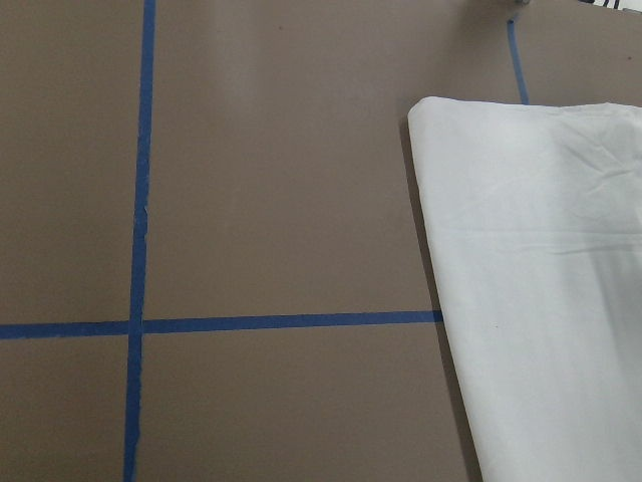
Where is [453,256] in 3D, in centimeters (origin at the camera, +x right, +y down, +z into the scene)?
(12.1, 1.2, 42.8)

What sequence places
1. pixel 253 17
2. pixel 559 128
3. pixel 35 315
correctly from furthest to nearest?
pixel 559 128 → pixel 253 17 → pixel 35 315

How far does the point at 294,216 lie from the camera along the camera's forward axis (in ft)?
1.310

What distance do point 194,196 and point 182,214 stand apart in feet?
0.061

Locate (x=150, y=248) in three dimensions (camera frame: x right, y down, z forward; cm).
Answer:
(-13.1, 0.4, 35.8)

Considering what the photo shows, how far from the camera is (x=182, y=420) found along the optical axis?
1.081 ft

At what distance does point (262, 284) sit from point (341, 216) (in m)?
0.095

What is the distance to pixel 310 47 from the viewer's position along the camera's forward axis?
457mm

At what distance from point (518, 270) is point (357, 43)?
0.905 ft

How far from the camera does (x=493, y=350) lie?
0.408m

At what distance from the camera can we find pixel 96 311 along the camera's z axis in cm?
33.4

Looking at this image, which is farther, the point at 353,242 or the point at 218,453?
the point at 353,242

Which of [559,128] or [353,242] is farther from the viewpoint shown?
[559,128]

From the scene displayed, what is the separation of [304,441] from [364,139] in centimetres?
27.0

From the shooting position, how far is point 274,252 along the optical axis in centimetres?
38.5

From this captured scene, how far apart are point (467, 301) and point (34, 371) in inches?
13.46

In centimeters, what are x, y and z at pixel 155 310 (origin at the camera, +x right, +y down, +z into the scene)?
(-12.3, 5.0, 34.6)

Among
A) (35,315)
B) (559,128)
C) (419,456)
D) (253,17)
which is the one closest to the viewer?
(35,315)

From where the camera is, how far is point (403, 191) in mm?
440

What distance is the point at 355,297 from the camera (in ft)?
1.291

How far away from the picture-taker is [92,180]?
0.361 meters

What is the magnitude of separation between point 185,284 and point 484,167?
31.1cm
